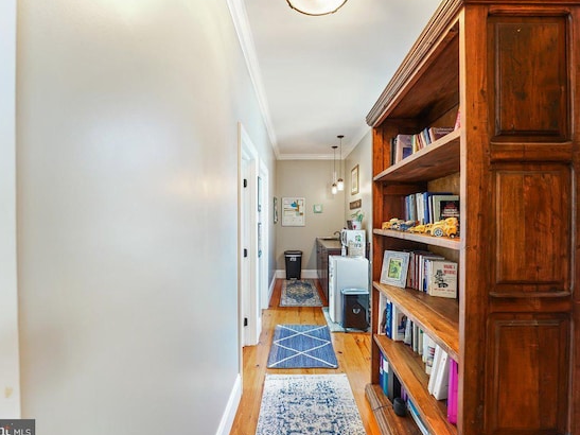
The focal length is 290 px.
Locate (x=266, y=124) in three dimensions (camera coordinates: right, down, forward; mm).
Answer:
(-318, -1301, 4119)

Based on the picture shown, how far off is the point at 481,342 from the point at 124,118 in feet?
4.09

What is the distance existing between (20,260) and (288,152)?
5707 mm

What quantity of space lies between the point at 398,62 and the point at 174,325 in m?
2.63

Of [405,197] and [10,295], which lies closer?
[10,295]

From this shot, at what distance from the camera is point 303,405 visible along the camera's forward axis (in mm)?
2063

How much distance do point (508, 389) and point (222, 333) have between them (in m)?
1.36

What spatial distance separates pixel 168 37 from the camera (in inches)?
40.6

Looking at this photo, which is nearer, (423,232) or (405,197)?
(423,232)

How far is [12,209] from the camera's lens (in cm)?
47

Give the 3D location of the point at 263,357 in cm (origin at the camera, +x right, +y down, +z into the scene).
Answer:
(-24, 132, 278)

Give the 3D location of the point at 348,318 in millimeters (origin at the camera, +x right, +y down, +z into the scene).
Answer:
(678, 1166, 3353)

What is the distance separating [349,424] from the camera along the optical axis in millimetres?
1863

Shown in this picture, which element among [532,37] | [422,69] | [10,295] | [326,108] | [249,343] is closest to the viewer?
[10,295]

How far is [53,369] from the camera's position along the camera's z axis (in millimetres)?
560

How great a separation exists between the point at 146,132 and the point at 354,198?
4728 millimetres

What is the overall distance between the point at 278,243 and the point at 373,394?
4.34m

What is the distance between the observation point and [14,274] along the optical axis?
475 mm

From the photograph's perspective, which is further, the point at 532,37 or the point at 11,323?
the point at 532,37

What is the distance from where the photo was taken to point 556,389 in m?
0.92

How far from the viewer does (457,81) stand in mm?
1448

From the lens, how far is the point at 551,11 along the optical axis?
2.94 feet

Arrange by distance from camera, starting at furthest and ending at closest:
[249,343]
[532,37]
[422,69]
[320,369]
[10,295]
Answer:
1. [249,343]
2. [320,369]
3. [422,69]
4. [532,37]
5. [10,295]
